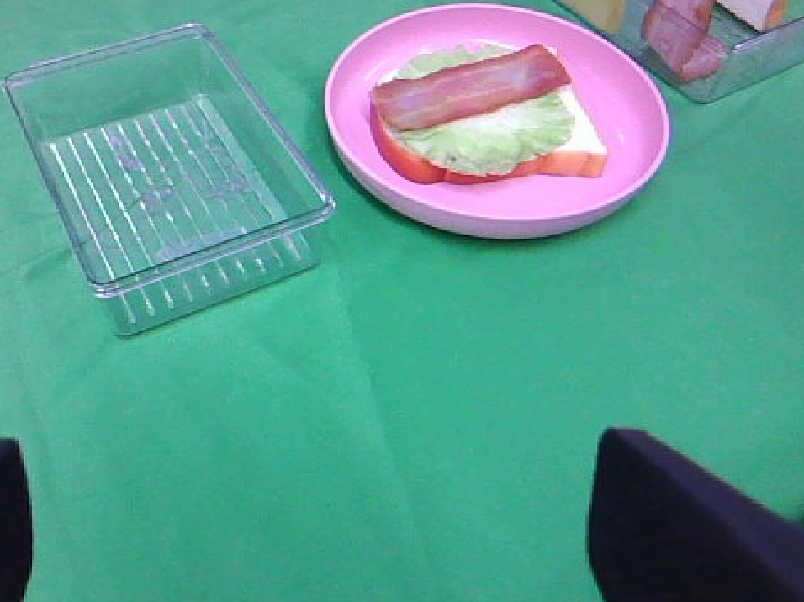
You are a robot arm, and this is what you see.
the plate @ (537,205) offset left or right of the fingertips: Right by 14.3 cm.
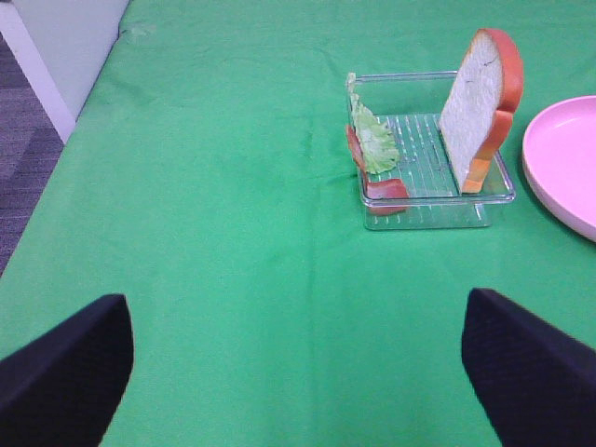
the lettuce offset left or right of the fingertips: Right by 9.5 cm.
